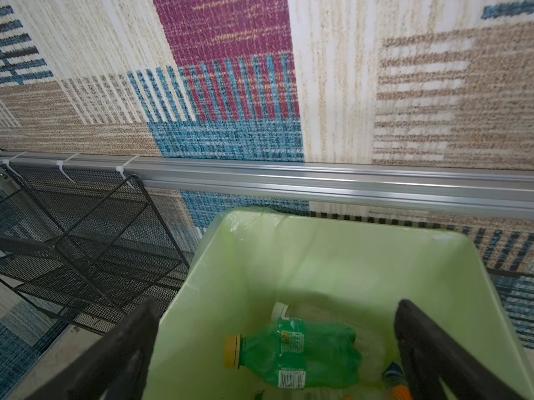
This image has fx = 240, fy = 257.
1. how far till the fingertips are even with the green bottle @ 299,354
Approximately 9.2 centimetres
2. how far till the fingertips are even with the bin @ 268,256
Approximately 20.3 centimetres
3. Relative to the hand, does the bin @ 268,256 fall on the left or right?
Left
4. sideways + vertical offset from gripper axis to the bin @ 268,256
Left 1.0 centimetres / down 15.9 centimetres
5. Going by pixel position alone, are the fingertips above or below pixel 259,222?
Below
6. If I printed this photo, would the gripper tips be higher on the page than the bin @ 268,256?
No
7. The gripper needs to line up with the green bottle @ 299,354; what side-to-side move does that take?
Right 2.5 centimetres
